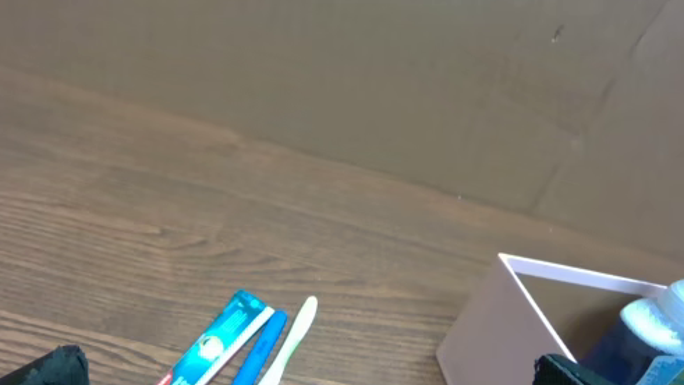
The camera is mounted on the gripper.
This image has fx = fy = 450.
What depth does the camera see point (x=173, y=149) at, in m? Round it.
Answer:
0.50 metres
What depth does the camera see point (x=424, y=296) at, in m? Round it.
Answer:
0.42 metres
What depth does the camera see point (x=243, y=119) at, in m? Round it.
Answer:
0.59 metres
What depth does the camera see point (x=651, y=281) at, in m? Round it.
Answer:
0.62 metres
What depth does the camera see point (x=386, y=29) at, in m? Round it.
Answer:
0.54 metres
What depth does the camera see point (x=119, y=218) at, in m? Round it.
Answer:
0.37 metres
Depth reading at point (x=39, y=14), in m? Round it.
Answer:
0.52 metres
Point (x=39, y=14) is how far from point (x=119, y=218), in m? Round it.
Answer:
0.32 metres
